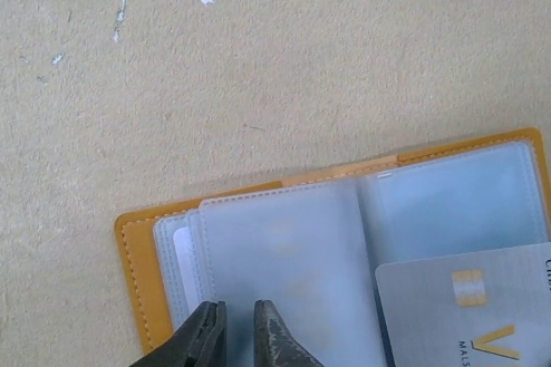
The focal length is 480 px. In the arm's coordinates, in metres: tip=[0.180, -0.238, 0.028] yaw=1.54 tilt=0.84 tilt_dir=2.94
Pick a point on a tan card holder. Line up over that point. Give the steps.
Tan card holder: at (142, 261)
Spot straight below the gripper: (231, 303)
Gap right in the image ≈ -0.029 m
Gap up in the image ≈ 0.014 m
Image right, in the arm's axes = (cos(yaw), sin(yaw)) = (cos(1.54), sin(1.54)) = (0.031, 1.000)
Image up, in the arm's axes = (-sin(yaw), cos(yaw)) = (-1.000, 0.031)
Move = gap right * image right + gap up * image up = -0.029 * (0.031, 1.000) + 0.014 * (-1.000, 0.031) = (-0.015, -0.029) m
Goal = tip + move = (0.180, -0.238) + (-0.015, -0.029) = (0.165, -0.267) m
Length of the move = sqrt((-0.015)^2 + (-0.029)^2) = 0.033 m
Lined up before the move (within 0.02 m)? 0.033 >= 0.02, so no
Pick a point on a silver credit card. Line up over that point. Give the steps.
Silver credit card: at (475, 328)
Spot straight below the gripper: (231, 303)
Gap right in the image ≈ 0.067 m
Gap up in the image ≈ -0.004 m
Image right, in the arm's axes = (cos(yaw), sin(yaw)) = (cos(1.54), sin(1.54)) = (0.031, 1.000)
Image up, in the arm's axes = (-sin(yaw), cos(yaw)) = (-1.000, 0.031)
Move = gap right * image right + gap up * image up = 0.067 * (0.031, 1.000) + (-0.004) * (-1.000, 0.031) = (0.006, 0.067) m
Goal = tip + move = (0.180, -0.238) + (0.006, 0.067) = (0.186, -0.171) m
Length of the move = sqrt(0.006^2 + 0.067^2) = 0.067 m
Lined up before the move (within 0.02 m)? 0.067 >= 0.02, so no
